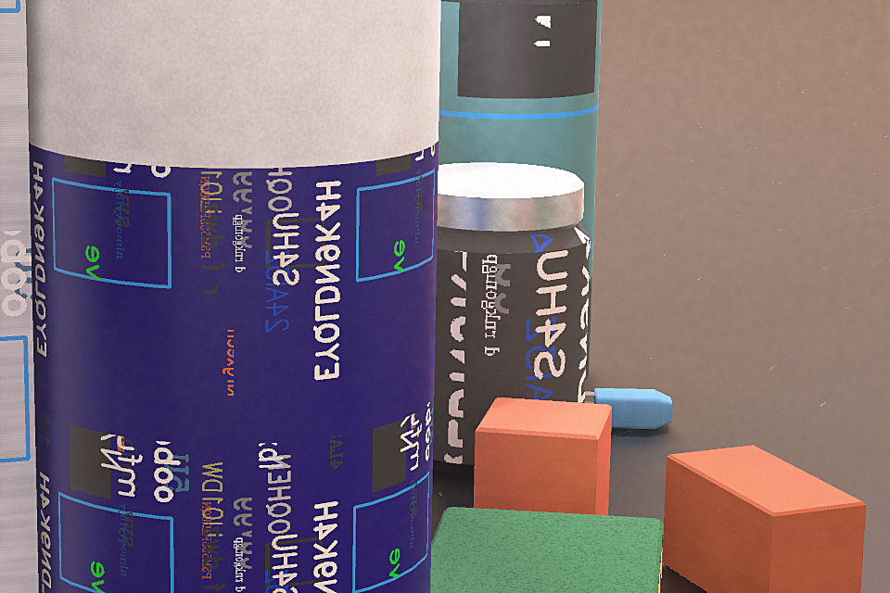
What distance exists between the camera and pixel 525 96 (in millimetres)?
842

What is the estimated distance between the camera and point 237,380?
1.469ft

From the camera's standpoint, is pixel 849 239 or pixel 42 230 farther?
pixel 849 239

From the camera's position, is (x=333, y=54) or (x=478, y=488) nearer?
(x=333, y=54)

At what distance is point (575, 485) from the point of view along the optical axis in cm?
68.5

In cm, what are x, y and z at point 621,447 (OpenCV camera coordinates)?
(6.3, 5.4, 80.2)

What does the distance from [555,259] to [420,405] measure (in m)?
0.275

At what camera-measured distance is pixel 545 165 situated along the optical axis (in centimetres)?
85.1

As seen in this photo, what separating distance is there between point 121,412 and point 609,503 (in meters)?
0.312

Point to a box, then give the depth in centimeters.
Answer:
(759,525), 62.6 centimeters

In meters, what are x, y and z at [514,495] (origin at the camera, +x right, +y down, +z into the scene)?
(0.021, 0.061, 0.689)

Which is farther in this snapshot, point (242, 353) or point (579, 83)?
point (579, 83)

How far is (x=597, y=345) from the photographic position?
0.948 meters

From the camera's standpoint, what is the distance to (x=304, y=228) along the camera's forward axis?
1.458ft

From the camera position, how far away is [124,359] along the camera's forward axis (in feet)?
1.478

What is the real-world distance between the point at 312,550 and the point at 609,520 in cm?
18.0

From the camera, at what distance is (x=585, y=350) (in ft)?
2.543

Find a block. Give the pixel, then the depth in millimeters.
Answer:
(543, 457), 685 millimeters

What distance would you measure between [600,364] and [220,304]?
0.485 m
